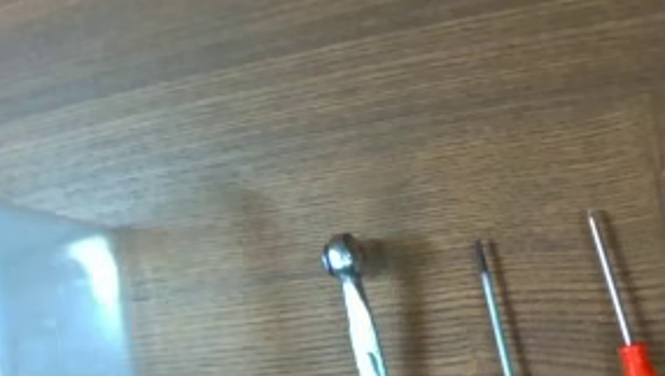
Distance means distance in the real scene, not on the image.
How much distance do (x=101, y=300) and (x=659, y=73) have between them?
0.26 metres

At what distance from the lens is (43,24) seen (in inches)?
15.69

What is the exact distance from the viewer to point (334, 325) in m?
0.32

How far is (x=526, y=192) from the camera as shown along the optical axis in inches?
11.51

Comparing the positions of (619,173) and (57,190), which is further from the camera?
(57,190)

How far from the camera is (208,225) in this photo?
34.5cm

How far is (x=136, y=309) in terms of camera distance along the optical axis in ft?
1.16

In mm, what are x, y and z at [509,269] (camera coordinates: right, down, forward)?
(69, 32, 291)

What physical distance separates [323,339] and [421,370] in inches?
1.71

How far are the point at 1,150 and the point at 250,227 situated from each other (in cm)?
15.1

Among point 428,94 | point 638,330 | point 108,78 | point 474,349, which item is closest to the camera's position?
point 638,330

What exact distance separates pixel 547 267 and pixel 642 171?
0.05 metres

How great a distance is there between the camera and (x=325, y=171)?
0.33m

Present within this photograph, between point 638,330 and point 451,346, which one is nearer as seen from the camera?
point 638,330

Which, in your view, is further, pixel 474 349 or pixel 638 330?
pixel 474 349

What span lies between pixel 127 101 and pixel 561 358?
9.10 inches

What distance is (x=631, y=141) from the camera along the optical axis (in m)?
0.28

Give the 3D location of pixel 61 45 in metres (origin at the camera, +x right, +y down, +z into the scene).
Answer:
(-0.137, -0.073, 0.392)

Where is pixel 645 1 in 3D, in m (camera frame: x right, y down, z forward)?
(0.122, -0.073, 0.284)

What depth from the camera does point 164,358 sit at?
34.4cm

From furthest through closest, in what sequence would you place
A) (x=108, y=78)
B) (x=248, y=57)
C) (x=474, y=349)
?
1. (x=108, y=78)
2. (x=248, y=57)
3. (x=474, y=349)

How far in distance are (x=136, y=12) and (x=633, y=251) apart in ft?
0.84

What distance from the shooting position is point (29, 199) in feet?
1.27
